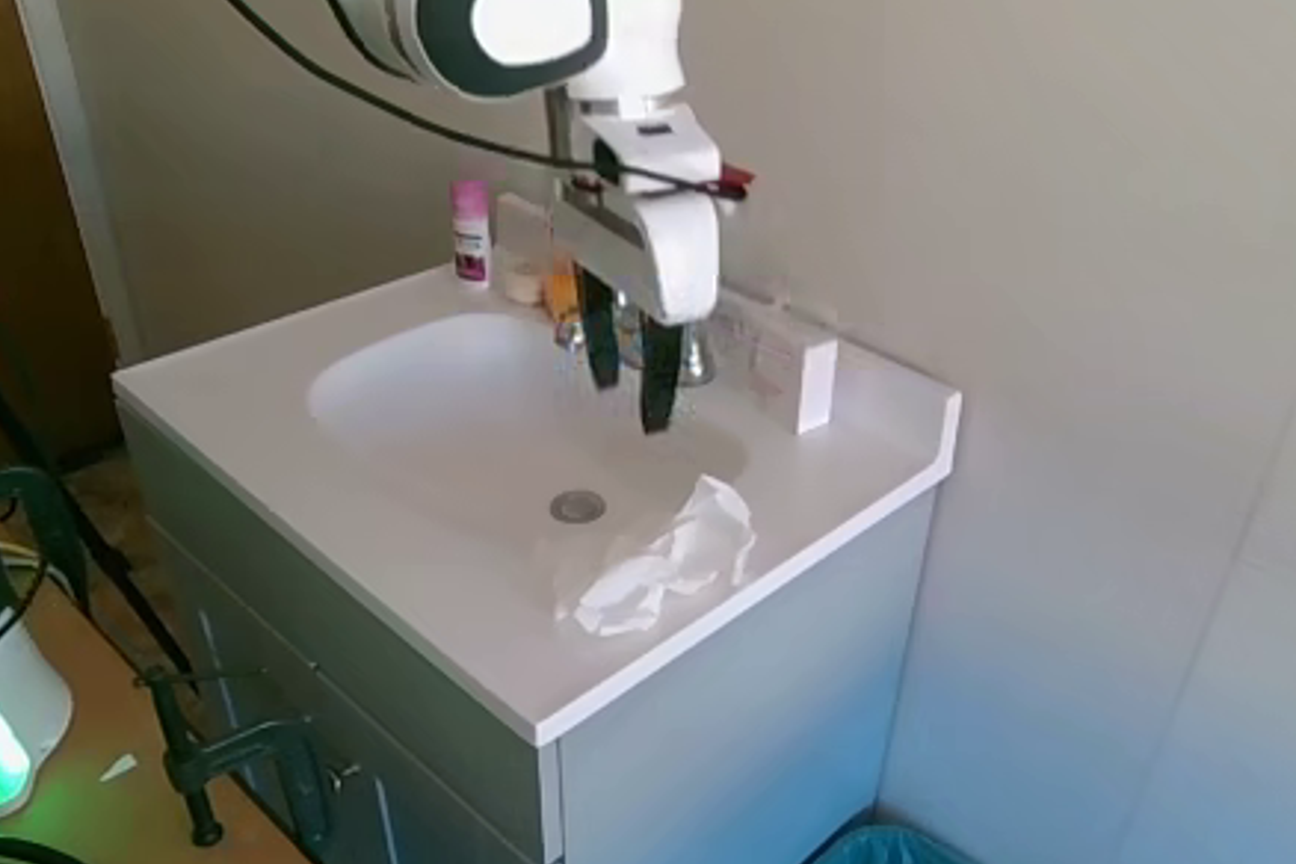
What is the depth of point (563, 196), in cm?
81.3
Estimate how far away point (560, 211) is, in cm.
82.5
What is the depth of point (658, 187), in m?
0.693
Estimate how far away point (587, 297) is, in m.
0.838
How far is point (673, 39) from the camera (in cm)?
70.7
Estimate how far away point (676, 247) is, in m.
0.693
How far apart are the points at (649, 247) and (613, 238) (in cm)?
6.6
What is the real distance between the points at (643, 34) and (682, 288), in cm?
15.0
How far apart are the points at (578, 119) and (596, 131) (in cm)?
1.8
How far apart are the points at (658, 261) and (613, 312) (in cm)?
16.1
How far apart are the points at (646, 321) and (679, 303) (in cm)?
4.9
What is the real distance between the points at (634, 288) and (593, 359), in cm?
13.0
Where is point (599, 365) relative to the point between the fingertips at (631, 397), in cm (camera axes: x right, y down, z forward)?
-2.5, -2.6, 2.3
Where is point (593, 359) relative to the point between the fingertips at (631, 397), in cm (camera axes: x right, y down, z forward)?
-3.0, -3.0, 1.9
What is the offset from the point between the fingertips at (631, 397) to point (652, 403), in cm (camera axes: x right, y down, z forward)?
1.7, 0.9, -4.9
